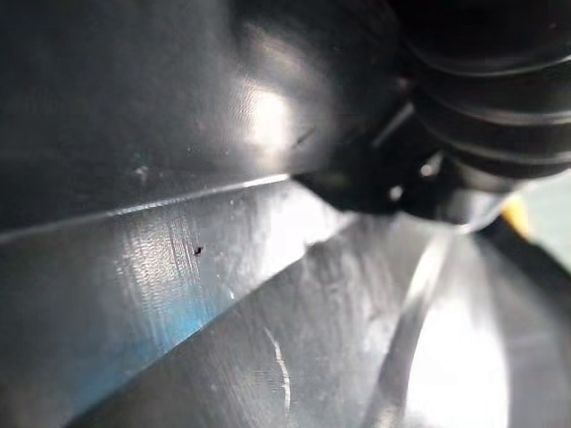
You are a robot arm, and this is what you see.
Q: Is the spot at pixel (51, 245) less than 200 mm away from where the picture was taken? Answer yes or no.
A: Yes
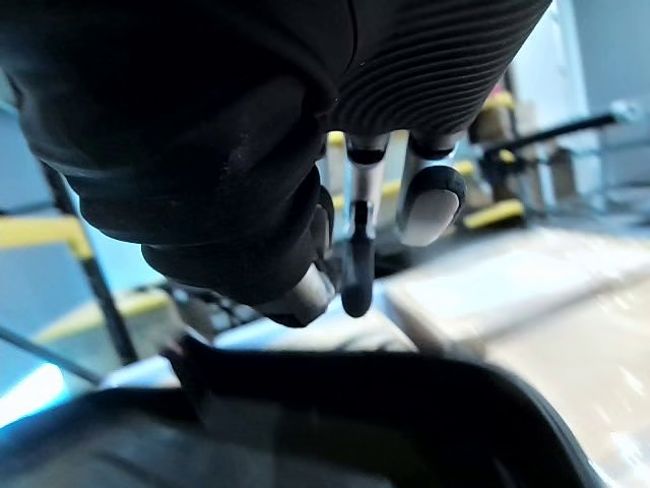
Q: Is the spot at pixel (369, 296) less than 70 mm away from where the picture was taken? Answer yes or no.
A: No
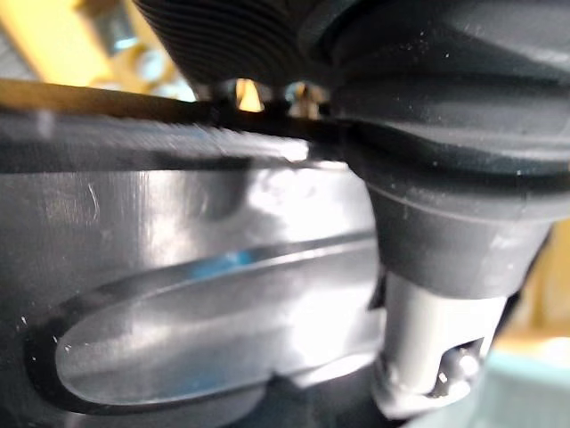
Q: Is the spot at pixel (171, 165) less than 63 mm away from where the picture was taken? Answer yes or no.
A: No
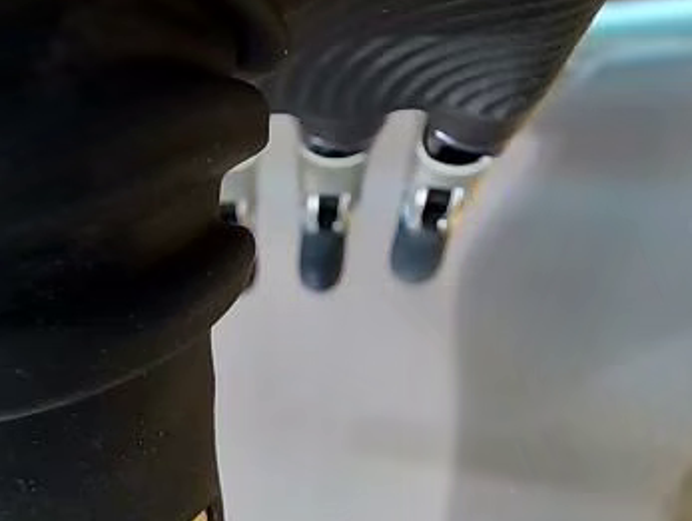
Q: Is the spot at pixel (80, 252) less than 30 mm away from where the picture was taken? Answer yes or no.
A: No
